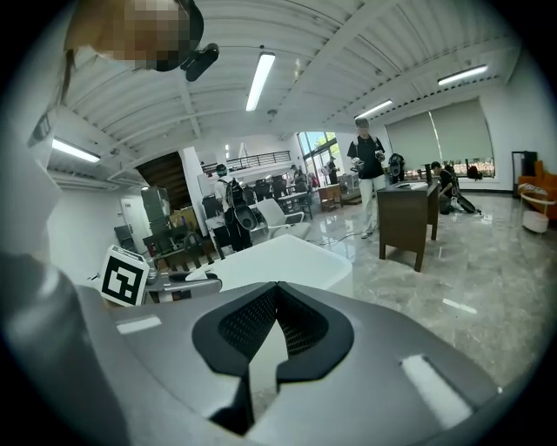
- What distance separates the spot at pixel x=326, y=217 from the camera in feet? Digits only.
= 10.7
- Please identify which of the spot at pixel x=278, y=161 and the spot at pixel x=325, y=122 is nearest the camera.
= spot at pixel x=325, y=122
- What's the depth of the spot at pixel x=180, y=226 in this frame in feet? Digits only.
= 7.3
